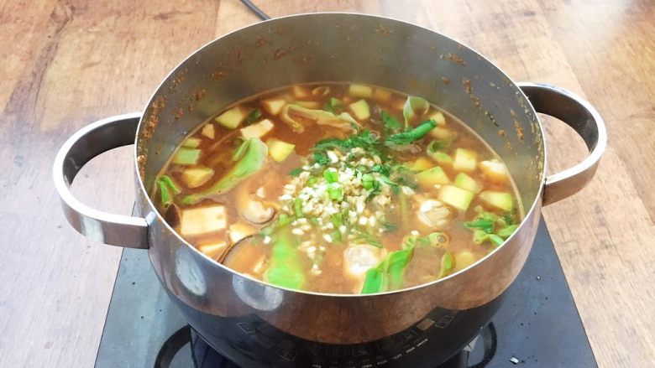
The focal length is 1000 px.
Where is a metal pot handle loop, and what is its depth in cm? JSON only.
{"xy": [77, 160], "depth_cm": 59.2}
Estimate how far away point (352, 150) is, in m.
0.728
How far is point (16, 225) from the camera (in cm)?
72.4
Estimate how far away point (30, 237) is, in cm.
71.7
